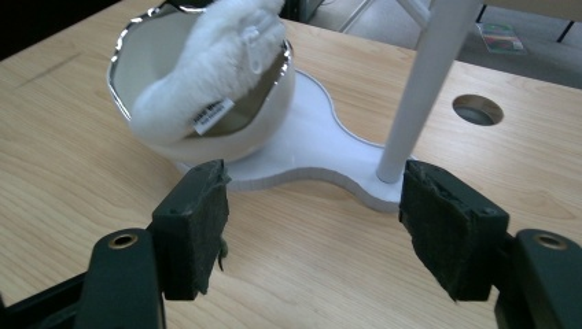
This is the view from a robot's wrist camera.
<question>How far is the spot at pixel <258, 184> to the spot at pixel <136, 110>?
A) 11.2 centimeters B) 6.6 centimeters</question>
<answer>A)</answer>
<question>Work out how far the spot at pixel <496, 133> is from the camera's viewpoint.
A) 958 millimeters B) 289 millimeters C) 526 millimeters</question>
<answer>B)</answer>
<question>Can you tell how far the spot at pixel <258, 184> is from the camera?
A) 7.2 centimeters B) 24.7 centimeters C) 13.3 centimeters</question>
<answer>B)</answer>
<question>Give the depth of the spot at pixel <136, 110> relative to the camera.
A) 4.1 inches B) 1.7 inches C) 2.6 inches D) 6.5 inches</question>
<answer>D)</answer>
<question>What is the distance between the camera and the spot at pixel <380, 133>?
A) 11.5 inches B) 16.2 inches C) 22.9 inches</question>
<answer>A)</answer>
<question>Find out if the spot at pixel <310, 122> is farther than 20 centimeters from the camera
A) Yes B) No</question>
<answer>A)</answer>
